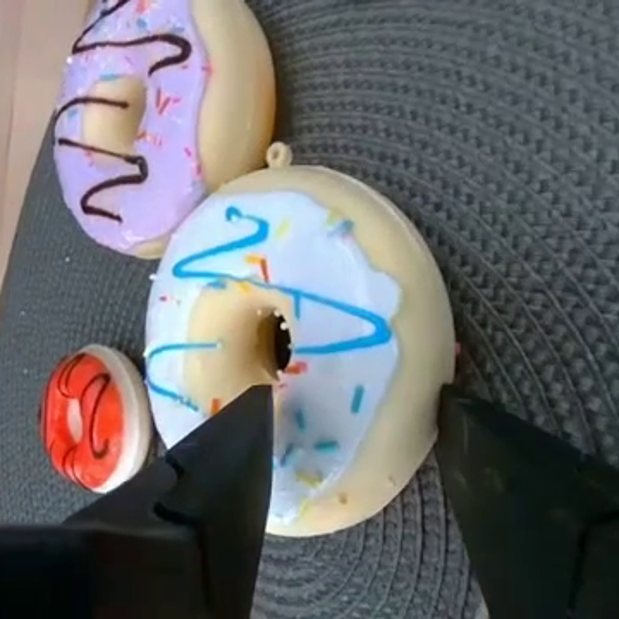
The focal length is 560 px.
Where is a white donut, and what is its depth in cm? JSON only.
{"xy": [296, 255], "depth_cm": 11.5}
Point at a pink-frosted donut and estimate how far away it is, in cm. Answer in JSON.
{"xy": [167, 104], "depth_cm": 13.9}
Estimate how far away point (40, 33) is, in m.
0.26
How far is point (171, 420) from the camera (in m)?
0.14
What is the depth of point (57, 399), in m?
0.19
